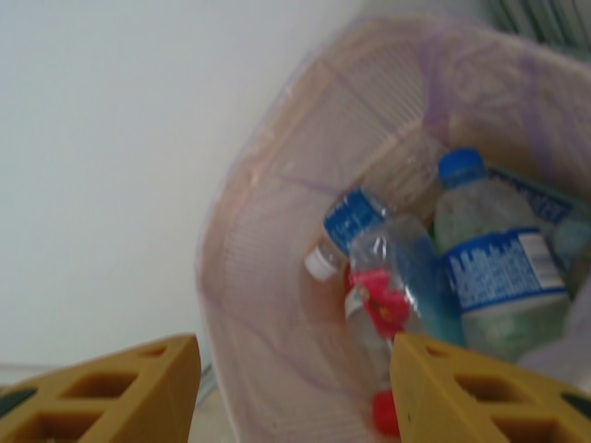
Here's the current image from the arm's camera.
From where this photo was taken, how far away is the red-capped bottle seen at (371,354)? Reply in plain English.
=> That's 31.7 cm.
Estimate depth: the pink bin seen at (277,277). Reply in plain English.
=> Depth: 34.5 cm.
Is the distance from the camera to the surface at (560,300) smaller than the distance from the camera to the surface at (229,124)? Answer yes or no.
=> yes
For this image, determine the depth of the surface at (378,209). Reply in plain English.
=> That's 30.5 cm.
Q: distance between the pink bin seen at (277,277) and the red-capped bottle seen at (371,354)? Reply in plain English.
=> That's roughly 10.8 cm.
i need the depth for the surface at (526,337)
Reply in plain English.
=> 20.5 cm, roughly.
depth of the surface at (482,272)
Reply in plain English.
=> It's roughly 21.9 cm from the lens.
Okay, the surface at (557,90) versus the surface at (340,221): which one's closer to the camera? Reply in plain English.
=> The surface at (557,90) is nearer the lens.
